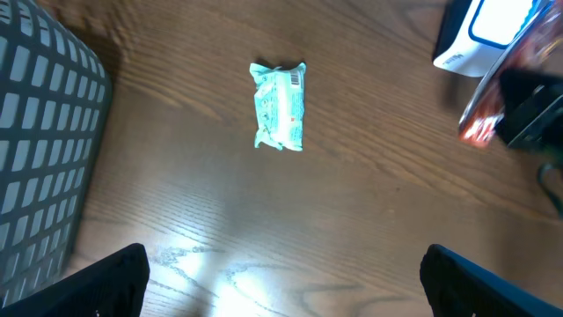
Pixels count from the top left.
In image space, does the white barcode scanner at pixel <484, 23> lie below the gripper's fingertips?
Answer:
no
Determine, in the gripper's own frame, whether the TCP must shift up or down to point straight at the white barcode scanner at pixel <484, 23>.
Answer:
up
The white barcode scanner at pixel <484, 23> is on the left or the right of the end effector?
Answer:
right
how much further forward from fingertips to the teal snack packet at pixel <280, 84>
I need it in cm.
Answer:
roughly 31.8 cm
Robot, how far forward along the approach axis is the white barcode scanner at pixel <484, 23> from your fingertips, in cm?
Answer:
roughly 34.1 cm
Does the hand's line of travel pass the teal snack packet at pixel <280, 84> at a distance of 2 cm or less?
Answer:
yes
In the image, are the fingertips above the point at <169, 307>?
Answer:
yes
